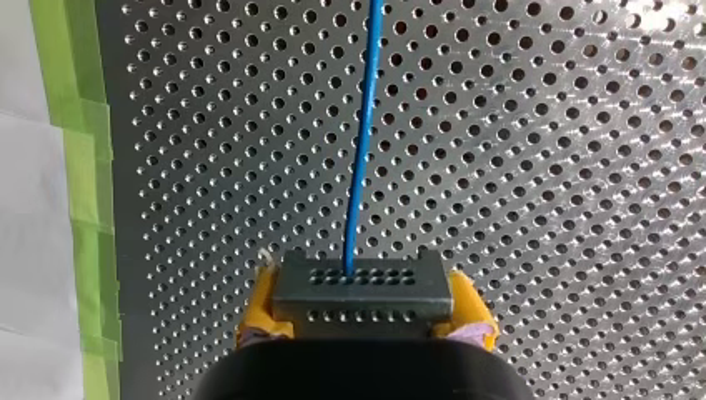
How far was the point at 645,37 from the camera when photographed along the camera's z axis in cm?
31.0

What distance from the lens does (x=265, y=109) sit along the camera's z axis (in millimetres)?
365

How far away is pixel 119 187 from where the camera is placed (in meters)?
0.413

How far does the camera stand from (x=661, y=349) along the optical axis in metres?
0.400

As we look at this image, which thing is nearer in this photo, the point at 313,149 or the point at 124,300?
the point at 313,149

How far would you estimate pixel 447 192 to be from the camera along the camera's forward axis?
37.6 centimetres

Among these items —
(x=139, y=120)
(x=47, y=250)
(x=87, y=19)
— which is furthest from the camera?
(x=47, y=250)

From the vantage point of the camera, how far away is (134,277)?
17.73 inches

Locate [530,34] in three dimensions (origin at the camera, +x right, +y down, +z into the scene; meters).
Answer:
(0.111, -0.114, 0.318)

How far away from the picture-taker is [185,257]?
0.432m

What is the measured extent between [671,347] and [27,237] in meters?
0.557

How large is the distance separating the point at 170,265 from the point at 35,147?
0.143 m

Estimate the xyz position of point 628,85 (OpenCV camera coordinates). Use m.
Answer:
(0.175, -0.082, 0.322)

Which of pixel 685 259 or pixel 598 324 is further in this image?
pixel 598 324

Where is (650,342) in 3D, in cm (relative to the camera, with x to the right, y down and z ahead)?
(23.6, 10.3, 40.2)

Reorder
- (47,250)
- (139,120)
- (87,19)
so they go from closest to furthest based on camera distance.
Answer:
(87,19) < (139,120) < (47,250)

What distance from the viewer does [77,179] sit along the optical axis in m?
0.415

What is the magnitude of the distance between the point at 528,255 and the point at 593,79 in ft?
0.440

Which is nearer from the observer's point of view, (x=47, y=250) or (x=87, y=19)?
(x=87, y=19)

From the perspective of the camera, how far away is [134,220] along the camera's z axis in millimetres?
424

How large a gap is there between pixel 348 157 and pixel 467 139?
8.6 centimetres

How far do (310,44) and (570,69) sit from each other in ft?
0.565

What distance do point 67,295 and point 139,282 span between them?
0.081 metres
